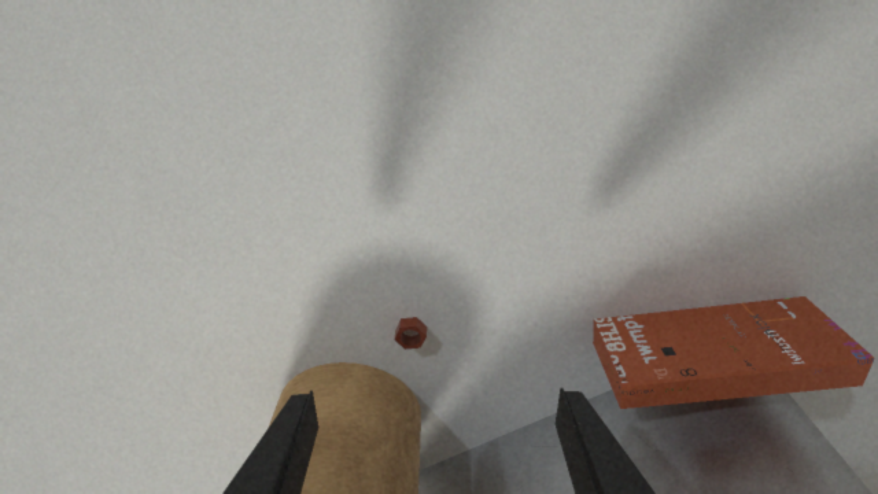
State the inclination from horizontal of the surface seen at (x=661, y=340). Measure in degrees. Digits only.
90

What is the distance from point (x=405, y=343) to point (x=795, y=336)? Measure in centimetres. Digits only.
11.9

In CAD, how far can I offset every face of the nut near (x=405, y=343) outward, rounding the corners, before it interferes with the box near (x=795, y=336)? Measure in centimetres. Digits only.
5.6

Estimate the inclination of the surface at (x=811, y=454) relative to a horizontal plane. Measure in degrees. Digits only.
90

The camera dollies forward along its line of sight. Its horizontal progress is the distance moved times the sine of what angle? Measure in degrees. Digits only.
30

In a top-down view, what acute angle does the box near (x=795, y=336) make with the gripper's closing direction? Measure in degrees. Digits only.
8

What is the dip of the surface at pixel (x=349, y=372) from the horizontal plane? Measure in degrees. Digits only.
90

